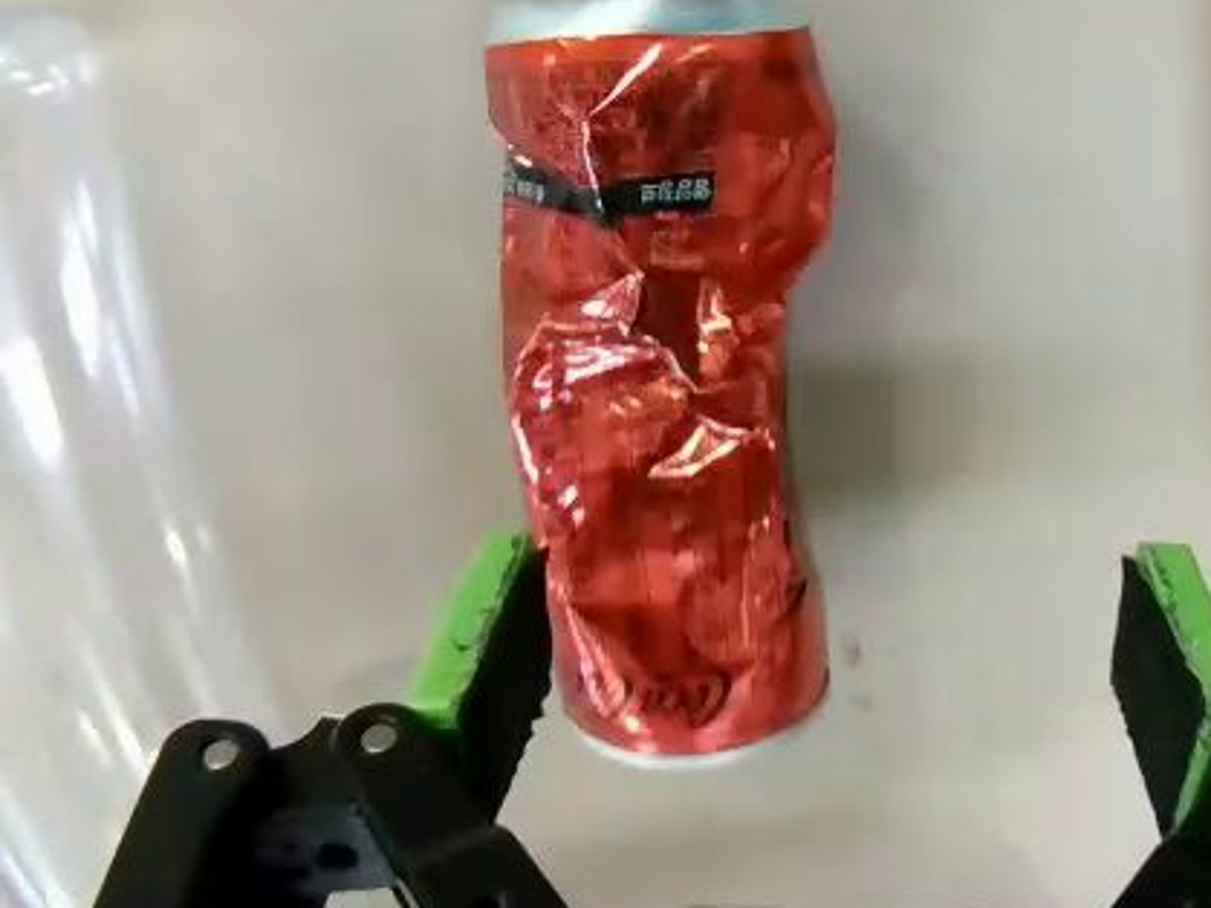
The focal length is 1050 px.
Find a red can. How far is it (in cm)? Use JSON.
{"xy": [663, 117], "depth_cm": 14.7}
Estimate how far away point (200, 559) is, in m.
0.217
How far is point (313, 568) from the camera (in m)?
0.216
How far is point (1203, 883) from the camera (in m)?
0.076
